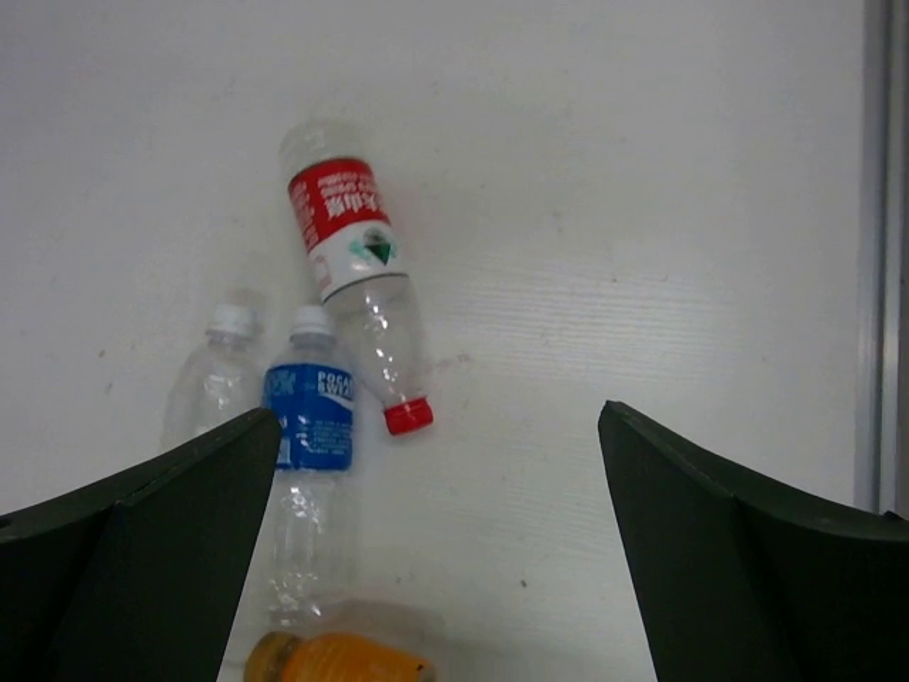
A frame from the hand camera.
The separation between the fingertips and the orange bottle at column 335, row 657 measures 0.272 m.
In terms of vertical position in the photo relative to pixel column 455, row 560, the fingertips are further up.
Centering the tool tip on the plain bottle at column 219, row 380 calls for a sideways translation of 0.171 m left.
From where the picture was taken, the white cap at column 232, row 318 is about 0.392 m away.
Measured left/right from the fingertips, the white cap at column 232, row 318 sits 0.151 m left.
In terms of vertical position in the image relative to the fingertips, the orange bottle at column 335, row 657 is further down.
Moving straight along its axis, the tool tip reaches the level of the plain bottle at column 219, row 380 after 0.168 m.
